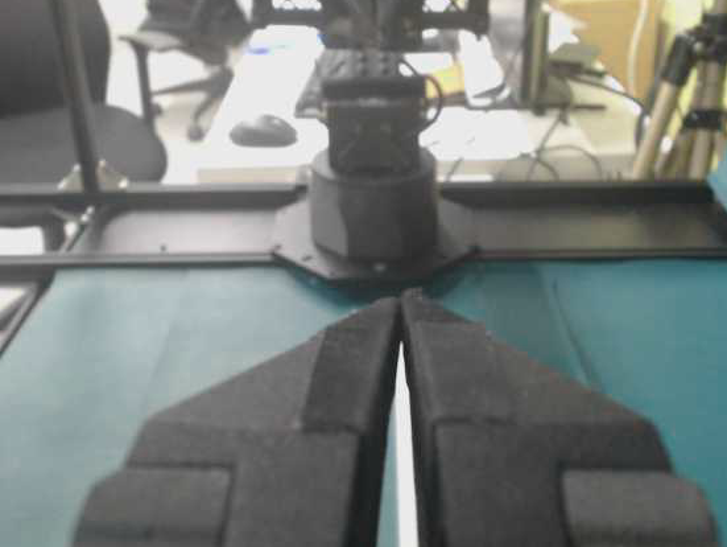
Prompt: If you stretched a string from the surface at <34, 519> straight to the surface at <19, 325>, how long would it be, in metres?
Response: 0.191

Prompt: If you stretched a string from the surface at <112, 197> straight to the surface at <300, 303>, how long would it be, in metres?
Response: 0.249

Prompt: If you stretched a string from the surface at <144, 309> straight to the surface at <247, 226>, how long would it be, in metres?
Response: 0.149

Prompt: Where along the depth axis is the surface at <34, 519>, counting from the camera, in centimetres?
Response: 42.8

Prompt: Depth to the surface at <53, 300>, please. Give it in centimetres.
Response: 61.0

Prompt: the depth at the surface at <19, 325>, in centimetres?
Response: 58.4

